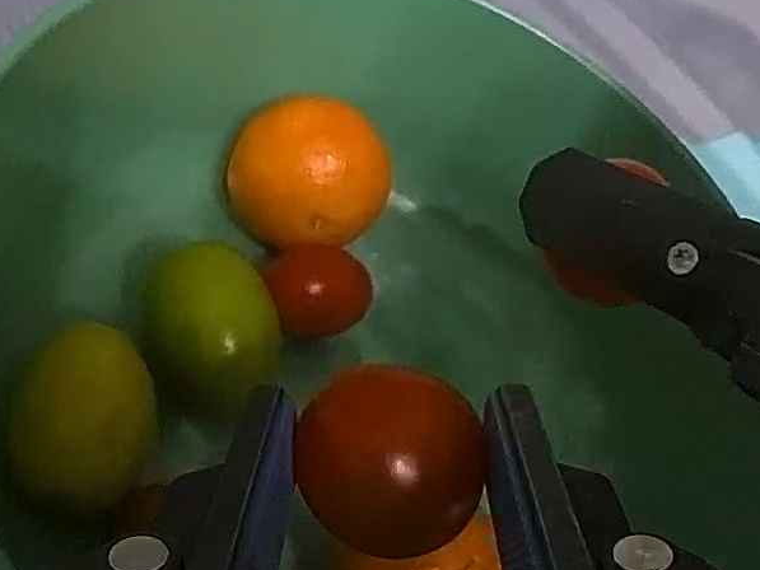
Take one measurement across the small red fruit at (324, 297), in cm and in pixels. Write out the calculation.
Real size ~ 2.6 cm
Endpoints: (304, 245), (339, 335)
Apparent size = sqrt((339 - 304)**2 + (335 - 245)**2) = 97 px
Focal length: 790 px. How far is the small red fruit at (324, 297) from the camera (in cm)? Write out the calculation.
Depth = focal length * real size / apparent size = 790 * 2.6 / 97 = 21.2 cm
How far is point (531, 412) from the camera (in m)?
0.11
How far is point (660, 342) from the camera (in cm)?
22.0
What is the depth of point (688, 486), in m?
0.19
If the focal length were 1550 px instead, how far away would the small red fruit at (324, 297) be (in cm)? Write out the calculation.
Depth = focal length * real size / apparent size = 1550 * 2.6 / 97 = 41.5 cm
